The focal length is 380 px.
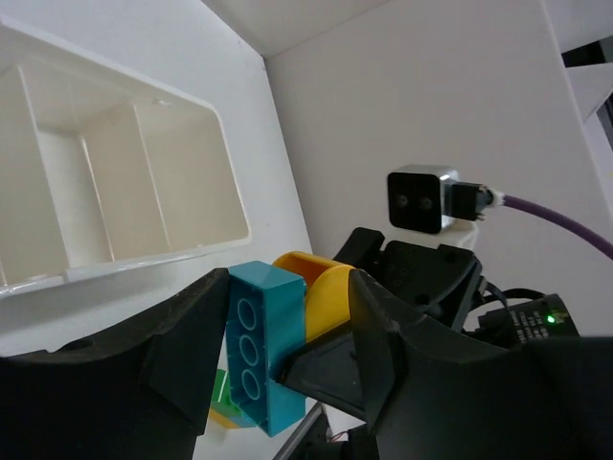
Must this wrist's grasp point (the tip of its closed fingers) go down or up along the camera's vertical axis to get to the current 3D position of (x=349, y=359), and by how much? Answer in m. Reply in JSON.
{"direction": "down", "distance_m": 0.037}

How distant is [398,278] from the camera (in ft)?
0.69

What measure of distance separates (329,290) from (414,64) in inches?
29.03

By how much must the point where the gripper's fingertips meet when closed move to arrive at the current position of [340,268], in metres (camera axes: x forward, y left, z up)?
(0.011, -0.019, 0.002)

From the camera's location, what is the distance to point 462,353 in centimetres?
6.7

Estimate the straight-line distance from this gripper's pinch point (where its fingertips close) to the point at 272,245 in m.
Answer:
0.47

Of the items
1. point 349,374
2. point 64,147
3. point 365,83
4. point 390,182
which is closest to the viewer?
point 349,374

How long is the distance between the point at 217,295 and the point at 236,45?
703 mm

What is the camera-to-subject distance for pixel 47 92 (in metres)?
0.25

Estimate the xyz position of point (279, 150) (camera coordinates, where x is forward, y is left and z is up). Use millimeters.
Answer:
(764, 60, 172)

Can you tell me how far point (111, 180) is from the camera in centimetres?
31.1

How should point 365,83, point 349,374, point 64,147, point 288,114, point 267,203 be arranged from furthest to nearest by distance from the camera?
point 288,114
point 365,83
point 267,203
point 64,147
point 349,374

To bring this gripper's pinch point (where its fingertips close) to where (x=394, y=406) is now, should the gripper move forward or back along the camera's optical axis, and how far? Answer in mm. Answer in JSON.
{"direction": "back", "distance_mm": 74}

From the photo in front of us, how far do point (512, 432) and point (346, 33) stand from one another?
89.9cm

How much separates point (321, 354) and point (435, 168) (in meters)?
0.15

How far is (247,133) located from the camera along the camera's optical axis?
2.124 ft

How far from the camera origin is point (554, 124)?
2.223 feet

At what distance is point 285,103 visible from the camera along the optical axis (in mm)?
860

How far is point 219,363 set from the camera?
414mm

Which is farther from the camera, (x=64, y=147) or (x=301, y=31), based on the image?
(x=301, y=31)

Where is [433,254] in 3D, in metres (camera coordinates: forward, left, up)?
(0.211, -0.070, -0.011)

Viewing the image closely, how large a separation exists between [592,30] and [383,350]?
1400 mm

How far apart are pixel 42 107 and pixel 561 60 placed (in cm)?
80.1

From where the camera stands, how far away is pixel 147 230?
0.30 meters

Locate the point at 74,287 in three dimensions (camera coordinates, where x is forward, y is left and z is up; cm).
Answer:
(28.6, 18.1, -4.0)

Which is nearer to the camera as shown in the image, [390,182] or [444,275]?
[444,275]

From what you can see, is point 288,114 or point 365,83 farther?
point 288,114
